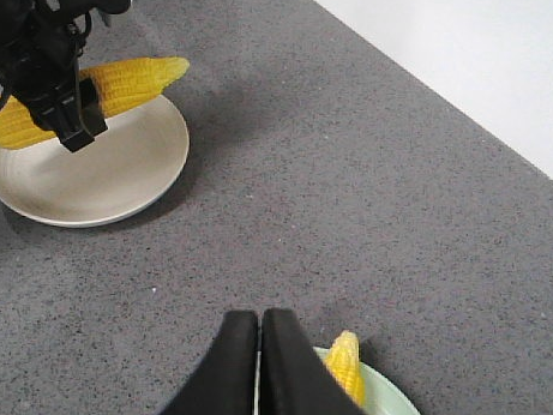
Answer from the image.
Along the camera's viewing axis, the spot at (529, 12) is 56.2 cm out.
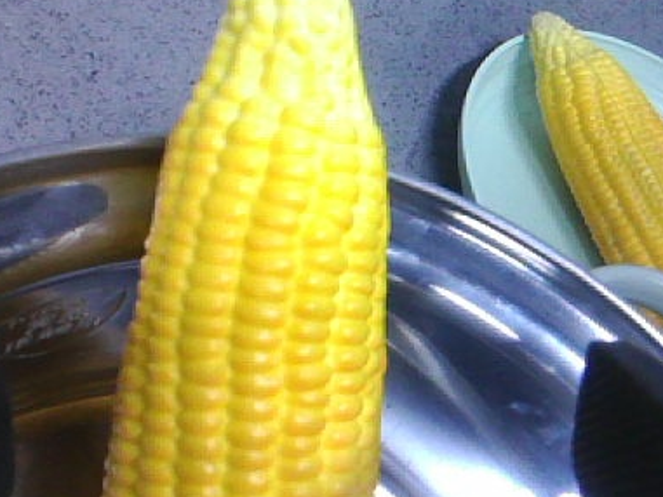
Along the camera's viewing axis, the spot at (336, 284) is 13.4 cm out.
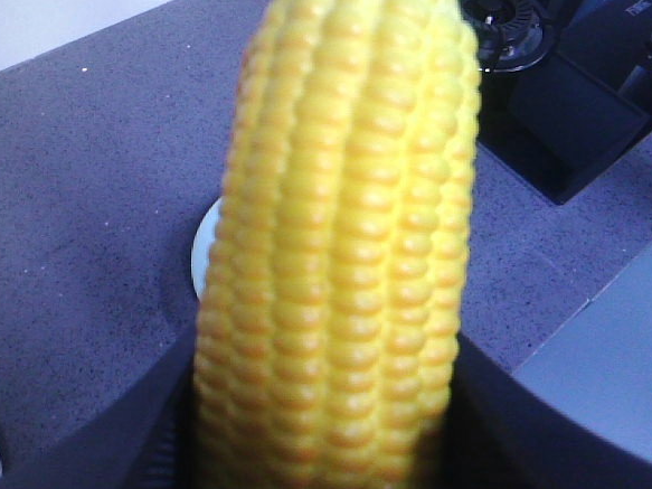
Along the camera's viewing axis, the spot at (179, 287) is 50.2 cm out.
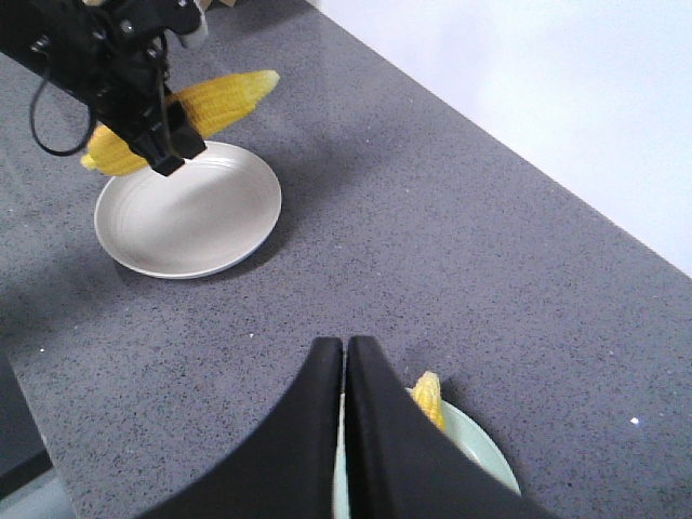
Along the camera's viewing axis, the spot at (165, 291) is 53.9 cm out.
